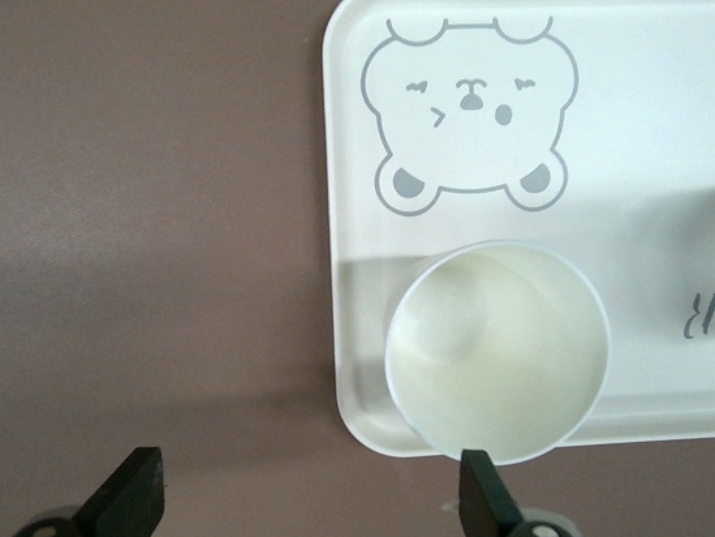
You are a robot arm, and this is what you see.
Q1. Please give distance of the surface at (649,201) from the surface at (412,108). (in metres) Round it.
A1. I'd say 0.13 m.

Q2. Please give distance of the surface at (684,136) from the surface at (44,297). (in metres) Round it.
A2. I'd say 0.32 m.

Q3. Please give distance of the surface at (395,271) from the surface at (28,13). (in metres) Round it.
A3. I'd say 0.21 m.

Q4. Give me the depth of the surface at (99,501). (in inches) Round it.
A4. The depth is 5 in.

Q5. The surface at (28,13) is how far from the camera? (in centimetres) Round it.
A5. 23 cm from the camera.

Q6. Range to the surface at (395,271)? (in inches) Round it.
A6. I'd estimate 10 in.

